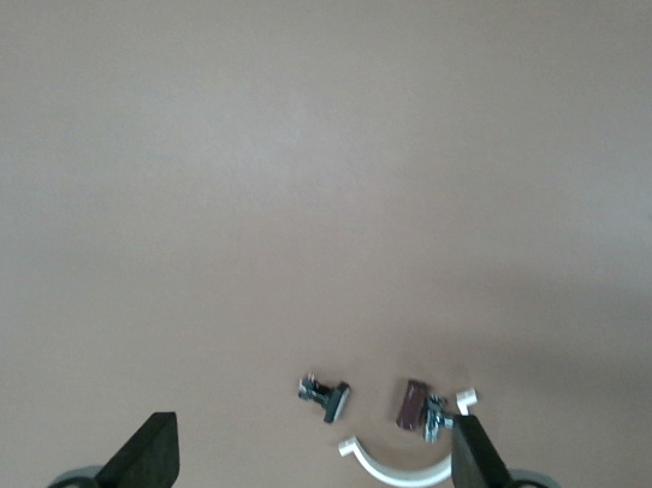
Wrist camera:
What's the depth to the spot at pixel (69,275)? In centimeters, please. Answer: Approximately 67.7 cm
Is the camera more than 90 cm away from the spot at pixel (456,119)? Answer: No
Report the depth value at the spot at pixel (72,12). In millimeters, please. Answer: Approximately 644 mm
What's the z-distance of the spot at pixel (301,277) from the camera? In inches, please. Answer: Approximately 24.6 in
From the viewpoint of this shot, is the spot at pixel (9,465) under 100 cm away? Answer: Yes
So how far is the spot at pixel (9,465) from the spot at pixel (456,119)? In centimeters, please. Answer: Approximately 83.2 cm
